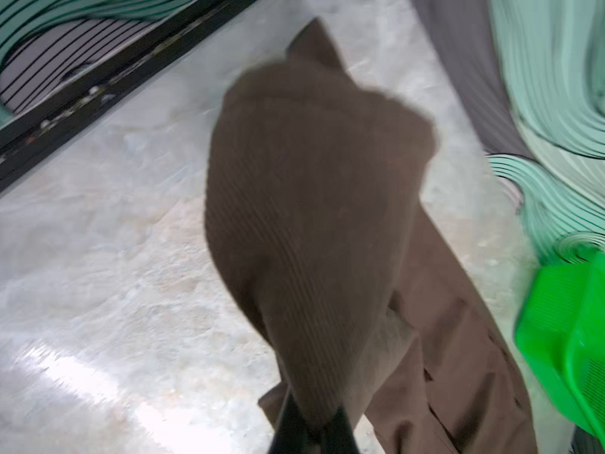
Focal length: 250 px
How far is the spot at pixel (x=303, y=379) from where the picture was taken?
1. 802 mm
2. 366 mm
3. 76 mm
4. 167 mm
3. 76 mm
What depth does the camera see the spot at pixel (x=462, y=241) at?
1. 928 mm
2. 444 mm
2. 444 mm
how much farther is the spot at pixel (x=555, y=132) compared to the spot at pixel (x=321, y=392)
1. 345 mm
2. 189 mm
1. 345 mm
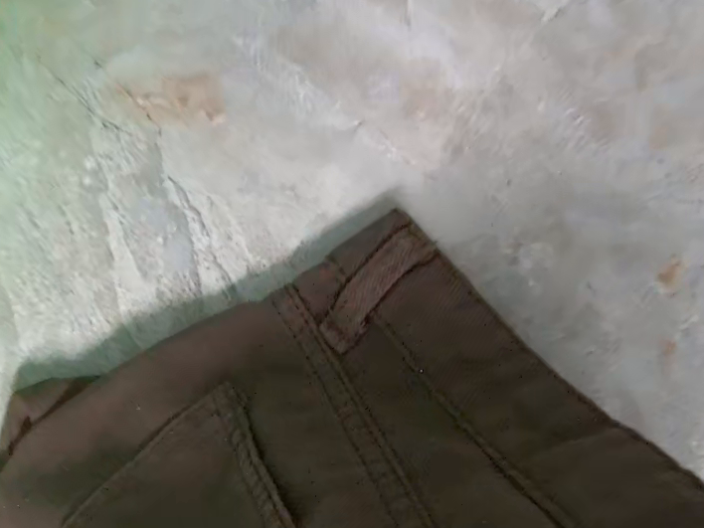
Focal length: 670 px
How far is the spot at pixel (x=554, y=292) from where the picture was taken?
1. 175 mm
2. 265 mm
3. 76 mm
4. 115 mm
2. 265 mm
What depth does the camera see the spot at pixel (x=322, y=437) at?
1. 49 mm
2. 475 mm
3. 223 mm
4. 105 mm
3. 223 mm
